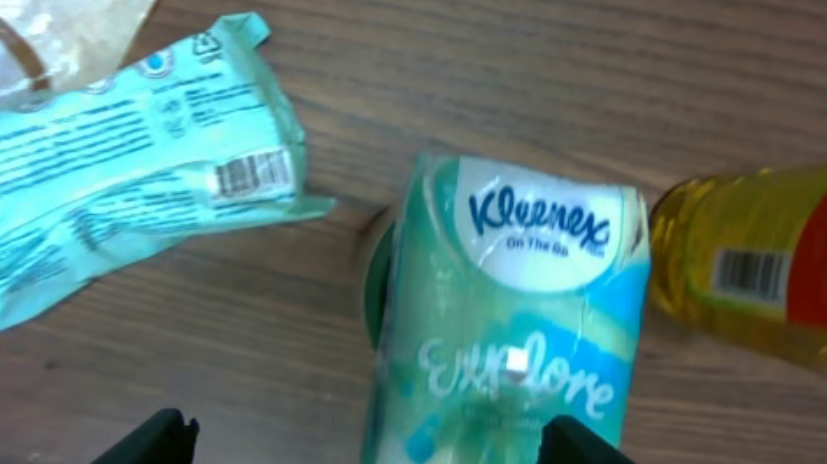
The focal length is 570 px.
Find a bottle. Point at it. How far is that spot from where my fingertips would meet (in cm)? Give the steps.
Where the fingertips would meet: pixel (381, 442), depth ≈ 9.5 cm
Bottle: pixel (801, 253), depth ≈ 15.6 cm
Ahead = object depth - fingertip depth = 15.6 - 9.5 = 6.1 cm
Right of the fingertips ≈ 11.6 cm
Down from the fingertips ≈ -3.0 cm
Total distance = √(ahead² + right² + down²) = √(6.1² + 11.6² + (-3.0)²) = 13.4 cm
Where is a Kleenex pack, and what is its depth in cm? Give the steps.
Position in the image: (510, 333)
Edges: (383, 330), (629, 367)
Apparent span = √((629 - 383)² + (367 - 330)²) = 249 px
Real span ≈ 5.2 cm
Distance = focal length × real span / apparent span = 570 × 5.2 / 249 = 11.9 cm
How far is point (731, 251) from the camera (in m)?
0.182
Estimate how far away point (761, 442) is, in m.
0.241
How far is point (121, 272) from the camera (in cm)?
21.3
